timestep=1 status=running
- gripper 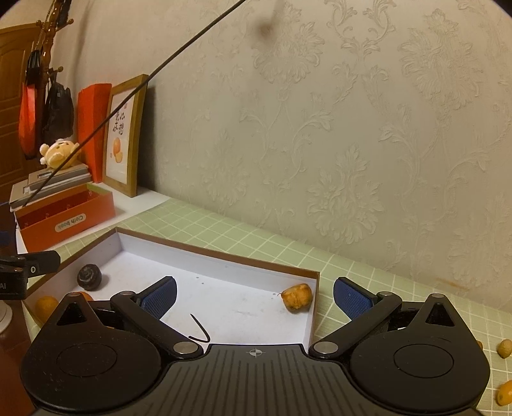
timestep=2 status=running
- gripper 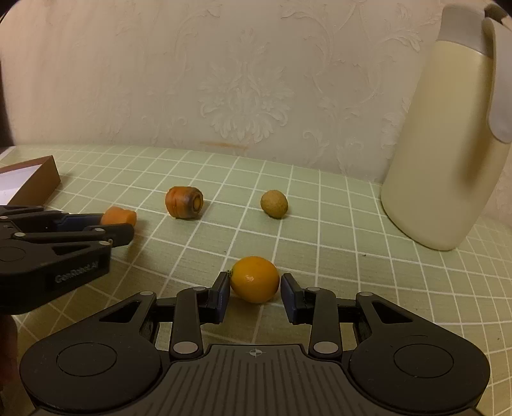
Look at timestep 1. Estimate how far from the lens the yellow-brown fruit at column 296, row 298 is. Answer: around 26.7 cm
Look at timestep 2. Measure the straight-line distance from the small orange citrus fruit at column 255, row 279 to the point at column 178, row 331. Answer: around 7.4 cm
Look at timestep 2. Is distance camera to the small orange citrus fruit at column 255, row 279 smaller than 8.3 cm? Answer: nope
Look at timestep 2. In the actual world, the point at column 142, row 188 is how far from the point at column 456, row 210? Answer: around 35.2 cm
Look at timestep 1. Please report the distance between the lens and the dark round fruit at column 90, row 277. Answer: around 26.8 cm
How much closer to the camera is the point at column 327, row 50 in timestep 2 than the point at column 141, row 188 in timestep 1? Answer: 44.7 cm
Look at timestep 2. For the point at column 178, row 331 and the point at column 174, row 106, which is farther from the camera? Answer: the point at column 174, row 106
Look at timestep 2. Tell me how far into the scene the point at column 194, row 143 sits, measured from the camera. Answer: around 36.4 cm
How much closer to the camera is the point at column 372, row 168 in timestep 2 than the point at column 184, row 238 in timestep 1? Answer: 9.6 cm
